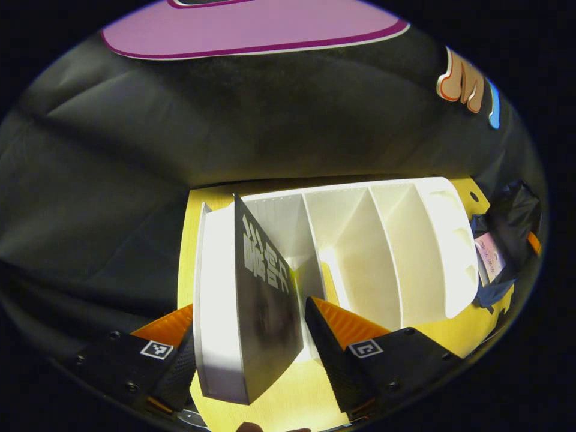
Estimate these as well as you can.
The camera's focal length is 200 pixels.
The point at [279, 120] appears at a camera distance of 0.210 metres.
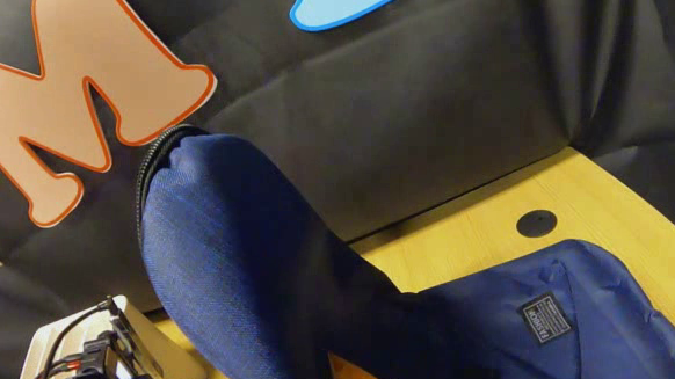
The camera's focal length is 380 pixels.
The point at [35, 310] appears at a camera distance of 0.601 metres.
